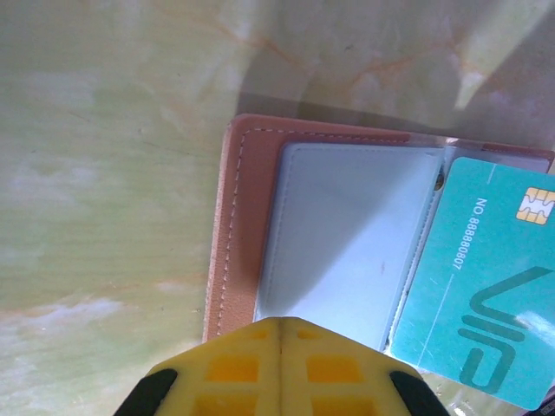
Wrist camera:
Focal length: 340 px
Operator: Taking depth into account, what's the distance between point 492,367 and point 58,399? No need to be exact. Don't use digits.
Robot: Thirteen centimetres.
Operator: Quick one: depth of point 439,229? No need to be exact. Don't use digits.
Robot: Eleven centimetres.
Operator: In this picture, how far from the camera is point 52,115? No need to be exact. Don't use digits.
Robot: Six centimetres.
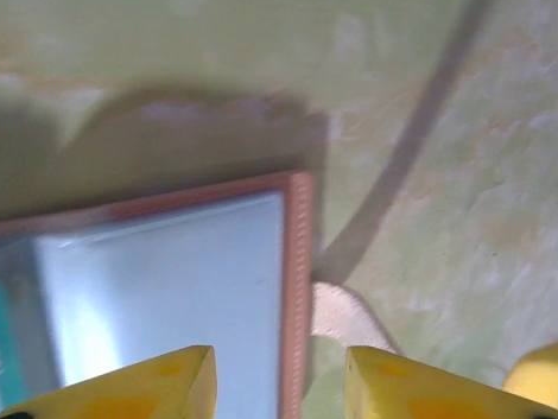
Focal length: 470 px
Operator: Taking depth into account, what's the distance between point 185,44 and point 452,74? No need to be exact. Don't use digits.
Robot: Ten centimetres.
Operator: Quick one: depth of point 203,195? No need to be exact. Don't use digits.
Robot: Twelve centimetres.
Operator: In this picture, how far from the camera is point 505,166? No need to be exact. Don't use digits.
Robot: Twenty-one centimetres.
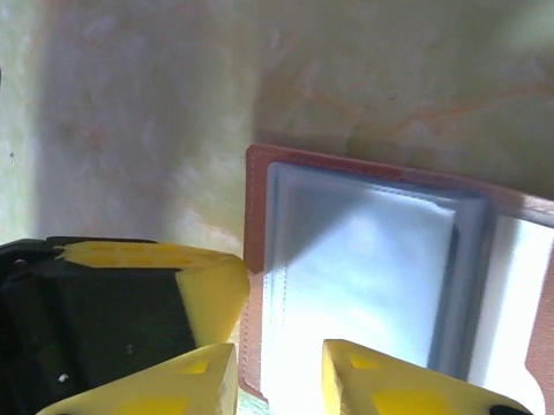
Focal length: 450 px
Operator: Taking depth into account, what's the distance between point 222,61 and point 97,152? No need to be exact. Don't use digits.
Robot: Eleven centimetres.
Operator: Quick one: depth of point 222,68? No need to be exact. Don't use digits.
Robot: Seventeen centimetres.
Operator: In this picture, how far from the camera is point 222,61? No need to be exact. Don't use digits.
Robot: Seventeen centimetres.
